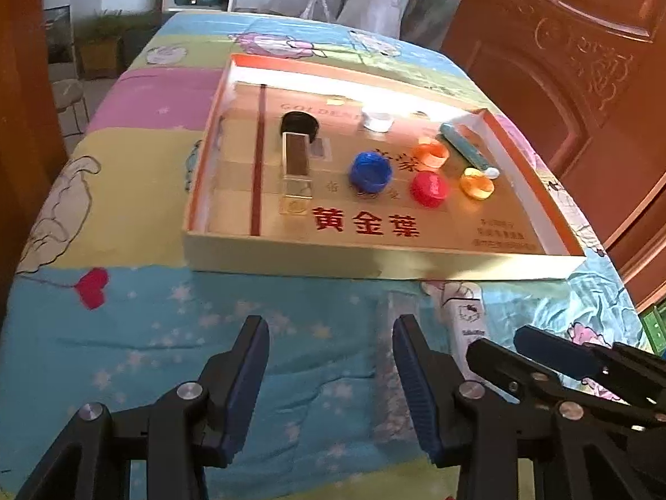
Query: How wide must the gripper open to fit around the red cap? Tell me briefly.
Result: In reality, the red cap is 1.1 inches wide.
